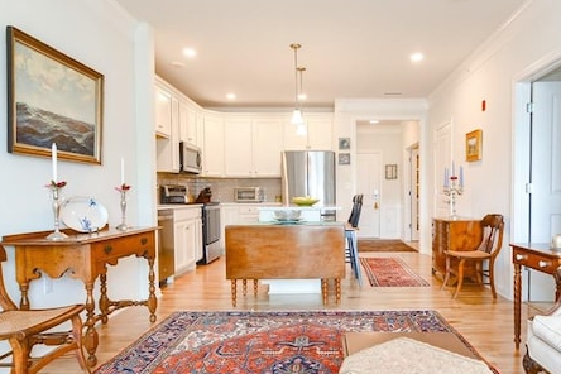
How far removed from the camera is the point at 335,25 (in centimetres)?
349

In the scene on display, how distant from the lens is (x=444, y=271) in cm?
396

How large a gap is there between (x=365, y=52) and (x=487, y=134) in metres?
1.59

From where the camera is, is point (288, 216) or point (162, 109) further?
point (162, 109)

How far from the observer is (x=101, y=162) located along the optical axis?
10.4 ft

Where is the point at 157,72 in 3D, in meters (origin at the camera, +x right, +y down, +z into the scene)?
(-1.55, -1.47, 5.16)

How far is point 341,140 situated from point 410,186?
8.71 feet

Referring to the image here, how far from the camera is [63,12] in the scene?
9.34 ft

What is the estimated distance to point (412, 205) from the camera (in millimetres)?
7825

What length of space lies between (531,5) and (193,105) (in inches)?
178

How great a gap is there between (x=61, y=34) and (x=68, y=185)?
103 centimetres

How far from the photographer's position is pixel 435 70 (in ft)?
15.1

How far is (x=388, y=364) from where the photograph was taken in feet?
4.16

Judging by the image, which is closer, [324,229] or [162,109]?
[324,229]

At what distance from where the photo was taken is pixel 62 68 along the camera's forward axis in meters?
2.75

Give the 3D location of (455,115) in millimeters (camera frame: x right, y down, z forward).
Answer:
(2309, -938, 4673)

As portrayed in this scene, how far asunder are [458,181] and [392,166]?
380 centimetres

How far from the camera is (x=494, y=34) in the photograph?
11.4 feet

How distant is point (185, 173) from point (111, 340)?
130 inches

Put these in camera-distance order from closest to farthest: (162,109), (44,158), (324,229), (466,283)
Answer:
(44,158), (324,229), (466,283), (162,109)

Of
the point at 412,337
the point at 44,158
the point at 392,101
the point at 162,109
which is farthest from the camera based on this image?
the point at 392,101

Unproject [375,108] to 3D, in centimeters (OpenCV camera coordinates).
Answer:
(162, -132, 613)

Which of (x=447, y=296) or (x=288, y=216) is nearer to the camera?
(x=447, y=296)
